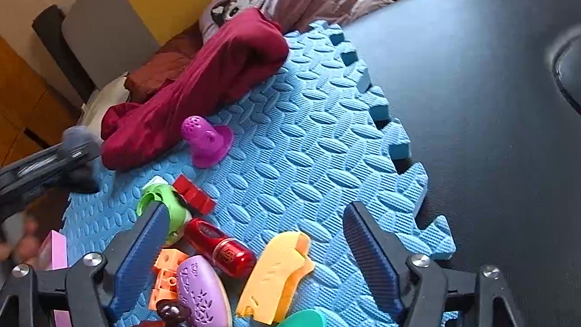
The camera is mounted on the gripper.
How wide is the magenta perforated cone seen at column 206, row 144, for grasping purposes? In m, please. 0.051 m
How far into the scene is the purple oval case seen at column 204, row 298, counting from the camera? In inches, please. 6.4 in
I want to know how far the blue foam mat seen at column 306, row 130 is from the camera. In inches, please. 10.0 in
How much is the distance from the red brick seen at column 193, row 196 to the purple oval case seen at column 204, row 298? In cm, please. 9.2 cm
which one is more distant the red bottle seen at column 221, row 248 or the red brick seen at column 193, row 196 the red brick
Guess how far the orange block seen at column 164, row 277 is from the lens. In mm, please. 199 mm
